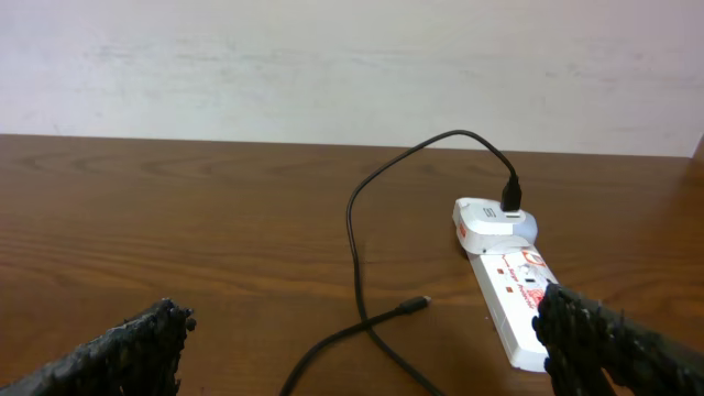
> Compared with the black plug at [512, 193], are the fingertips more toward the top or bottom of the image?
bottom
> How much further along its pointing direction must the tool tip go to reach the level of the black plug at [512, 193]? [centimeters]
23.5cm
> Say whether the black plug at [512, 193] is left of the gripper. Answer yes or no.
no
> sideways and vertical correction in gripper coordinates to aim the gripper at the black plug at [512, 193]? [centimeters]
right: 15.2cm; down: 6.5cm
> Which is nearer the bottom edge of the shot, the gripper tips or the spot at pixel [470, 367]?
the spot at pixel [470, 367]
